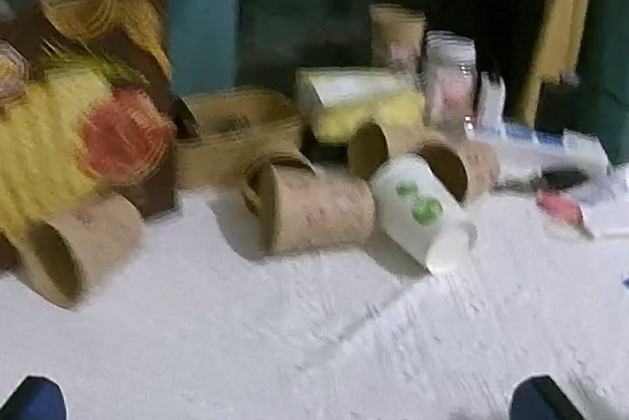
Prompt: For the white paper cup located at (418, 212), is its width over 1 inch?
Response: Yep

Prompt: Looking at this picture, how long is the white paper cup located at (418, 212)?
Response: 4.1 inches

